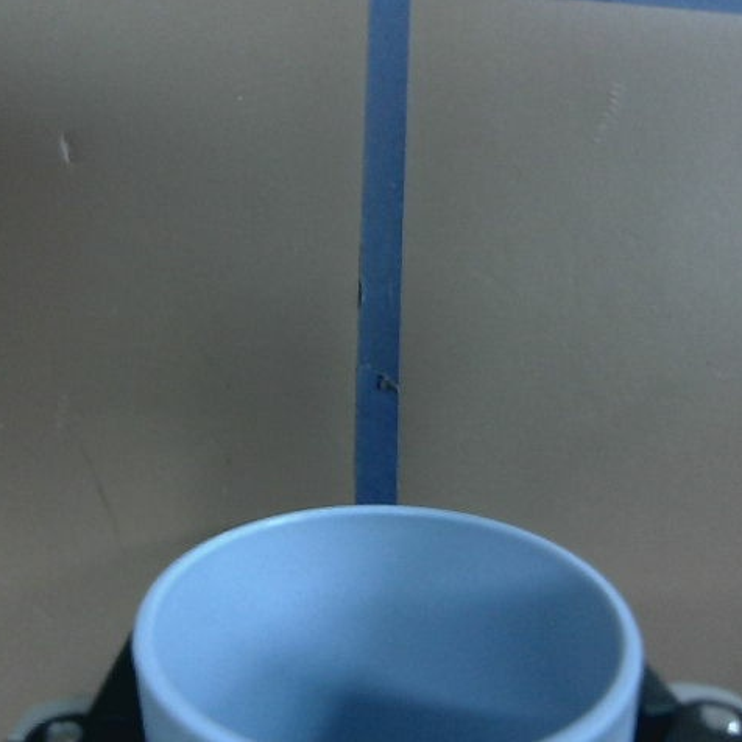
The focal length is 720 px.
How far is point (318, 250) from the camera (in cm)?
17.1
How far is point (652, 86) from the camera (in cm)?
17.9
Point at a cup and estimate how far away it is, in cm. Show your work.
Position in the image: (346, 624)
Opposite edges: (136, 623), (635, 623)
Size in the image = 635 - 136 = 499 px
Actual size ≈ 8.7 cm
Depth = focal length × actual size / size in the image = 720 × 8.7 / 499 = 12.6 cm
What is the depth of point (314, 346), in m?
0.170
